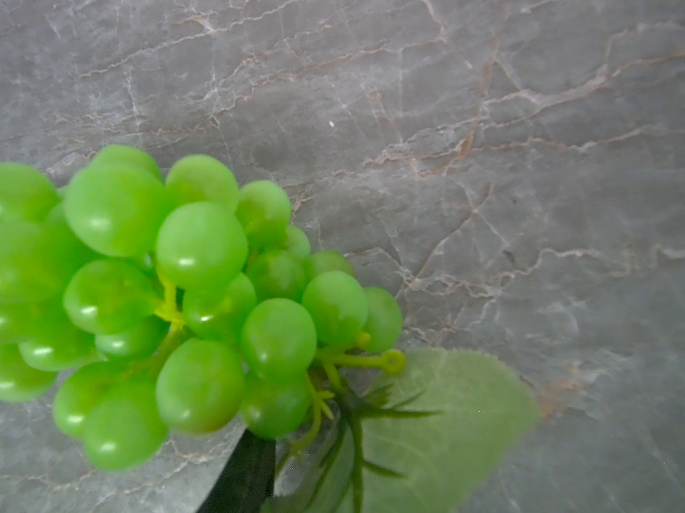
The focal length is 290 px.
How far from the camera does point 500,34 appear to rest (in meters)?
0.12

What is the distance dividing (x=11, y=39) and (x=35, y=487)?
0.678ft

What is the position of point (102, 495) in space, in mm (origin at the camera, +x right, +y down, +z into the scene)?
(-92, 86, 101)

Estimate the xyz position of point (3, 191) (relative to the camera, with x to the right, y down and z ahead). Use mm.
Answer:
(-81, -15, 59)

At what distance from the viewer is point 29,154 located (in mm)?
123

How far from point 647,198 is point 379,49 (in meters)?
0.11

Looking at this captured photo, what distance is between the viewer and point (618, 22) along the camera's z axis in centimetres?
12.5

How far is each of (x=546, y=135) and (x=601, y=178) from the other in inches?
0.91

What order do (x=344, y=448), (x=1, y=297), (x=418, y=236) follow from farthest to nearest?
(x=418, y=236) → (x=344, y=448) → (x=1, y=297)

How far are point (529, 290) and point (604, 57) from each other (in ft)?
0.29

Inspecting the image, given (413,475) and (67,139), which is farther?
(67,139)

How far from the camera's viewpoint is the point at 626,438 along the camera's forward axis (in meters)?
0.10

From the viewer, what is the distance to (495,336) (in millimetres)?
108

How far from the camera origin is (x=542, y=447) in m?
0.10

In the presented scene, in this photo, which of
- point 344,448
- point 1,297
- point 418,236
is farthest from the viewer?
point 418,236

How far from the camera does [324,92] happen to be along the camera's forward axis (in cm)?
12.3

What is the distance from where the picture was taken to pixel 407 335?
10.8 centimetres

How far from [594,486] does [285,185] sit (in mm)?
140

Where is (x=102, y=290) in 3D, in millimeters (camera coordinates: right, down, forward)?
(-54, 7, 58)

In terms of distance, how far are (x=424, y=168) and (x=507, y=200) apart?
1.25 inches

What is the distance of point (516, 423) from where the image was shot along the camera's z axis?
104mm

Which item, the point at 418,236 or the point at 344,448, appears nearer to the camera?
the point at 344,448

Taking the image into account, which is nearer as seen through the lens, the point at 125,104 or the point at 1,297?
the point at 1,297
